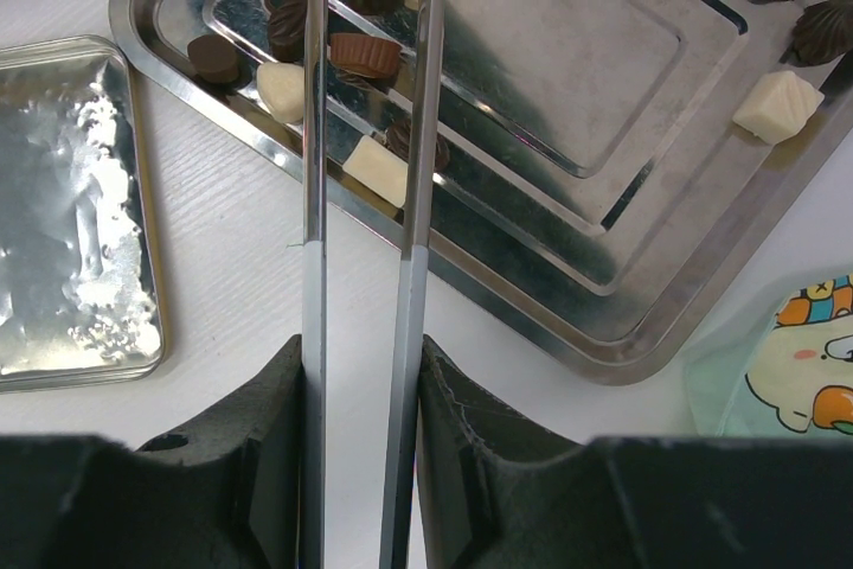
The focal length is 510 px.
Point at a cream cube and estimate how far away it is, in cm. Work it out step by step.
Pixel: (782, 101)
Endpoints: (753, 89), (803, 125)
Size in the image = sqrt((803 - 753)^2 + (125 - 89)^2) = 62 px
Actual size ≈ 2.8 cm
Depth = focal length * actual size / size in the image = 510 * 2.8 / 62 = 23.0 cm
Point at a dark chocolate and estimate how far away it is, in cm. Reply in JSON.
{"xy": [396, 135], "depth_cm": 25.7}
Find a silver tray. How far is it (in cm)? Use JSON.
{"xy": [12, 293], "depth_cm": 28.7}
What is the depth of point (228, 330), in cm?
28.4
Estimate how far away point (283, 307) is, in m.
0.282
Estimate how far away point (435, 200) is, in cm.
27.2
